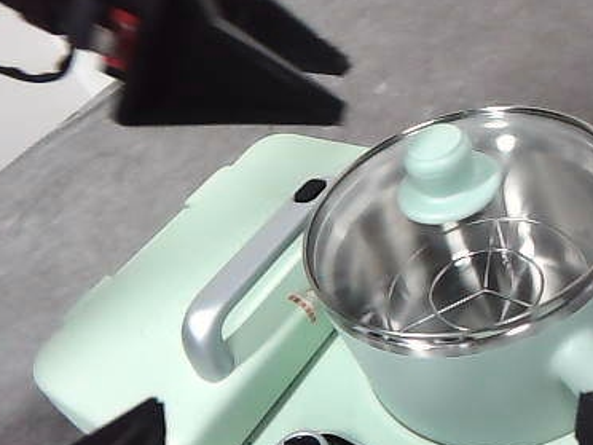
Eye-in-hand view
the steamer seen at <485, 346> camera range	11.3 inches
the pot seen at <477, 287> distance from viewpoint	14.1 inches
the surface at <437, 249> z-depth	14.4 inches
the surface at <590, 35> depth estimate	26.5 inches
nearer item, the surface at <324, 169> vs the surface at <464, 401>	the surface at <464, 401>
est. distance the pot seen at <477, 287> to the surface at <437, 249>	1.1 inches
